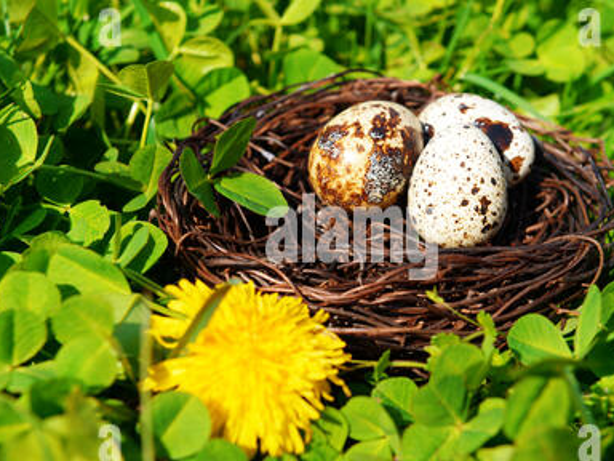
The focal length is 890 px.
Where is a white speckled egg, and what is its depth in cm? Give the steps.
Location: (458, 189)
Endpoints: (451, 247), (466, 127)
Size in the image = sqrt((466 - 451)^2 + (247 - 127)^2) = 121 px
True size: about 3.3 cm
Depth = focal length * true size / size in the image = 890 * 3.3 / 121 = 24.3 cm
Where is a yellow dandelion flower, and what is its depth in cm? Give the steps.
Location: (259, 370)
Endpoints: (151, 368), (338, 370)
Size in the image = sqrt((338 - 151)^2 + (370 - 368)^2) = 187 px
True size: about 4.1 cm
Depth = focal length * true size / size in the image = 890 * 4.1 / 187 = 19.5 cm
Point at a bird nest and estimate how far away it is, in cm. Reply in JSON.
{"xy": [387, 293], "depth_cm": 22.0}
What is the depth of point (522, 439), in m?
0.181
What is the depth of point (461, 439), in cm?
19.8
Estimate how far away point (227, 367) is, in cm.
19.1
